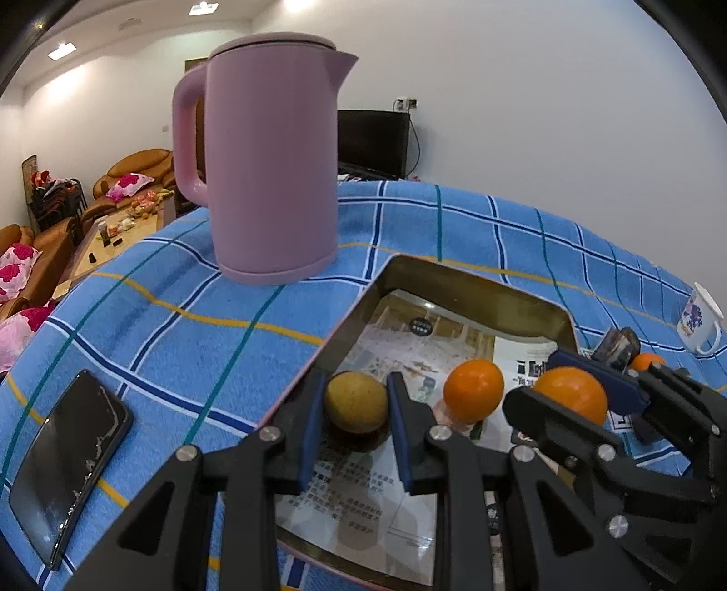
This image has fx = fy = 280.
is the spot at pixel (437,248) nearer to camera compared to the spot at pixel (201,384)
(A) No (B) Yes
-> (A)
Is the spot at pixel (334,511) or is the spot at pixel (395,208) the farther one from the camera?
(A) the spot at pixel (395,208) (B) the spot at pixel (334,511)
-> (A)
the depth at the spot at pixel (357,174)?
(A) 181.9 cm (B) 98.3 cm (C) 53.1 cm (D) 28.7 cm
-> (A)
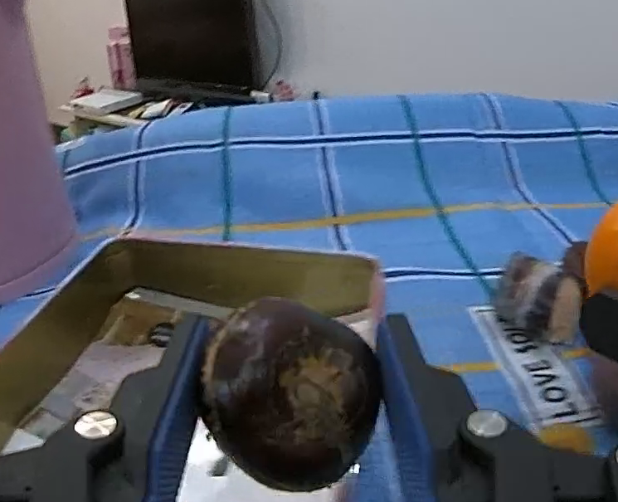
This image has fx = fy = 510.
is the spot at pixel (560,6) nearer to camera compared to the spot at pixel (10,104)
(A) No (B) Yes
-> (A)
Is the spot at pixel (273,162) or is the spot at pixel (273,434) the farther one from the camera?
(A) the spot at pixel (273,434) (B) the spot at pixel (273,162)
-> (B)
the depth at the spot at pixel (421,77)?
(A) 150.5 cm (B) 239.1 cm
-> (A)
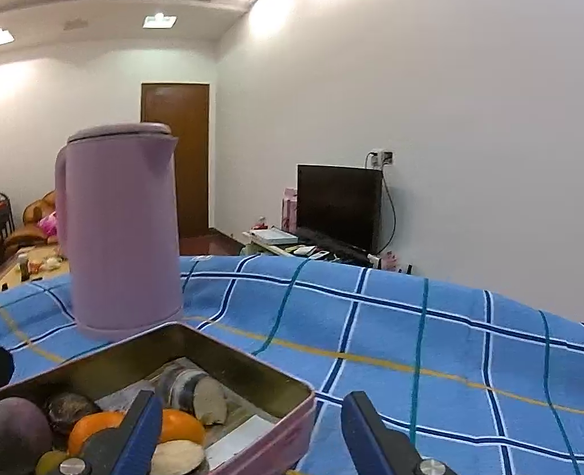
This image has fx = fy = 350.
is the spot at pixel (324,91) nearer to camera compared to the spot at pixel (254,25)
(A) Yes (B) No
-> (A)
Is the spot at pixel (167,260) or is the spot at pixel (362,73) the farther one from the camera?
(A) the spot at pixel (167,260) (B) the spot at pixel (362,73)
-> (B)
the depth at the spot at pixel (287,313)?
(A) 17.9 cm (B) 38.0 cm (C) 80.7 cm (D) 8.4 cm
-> (B)
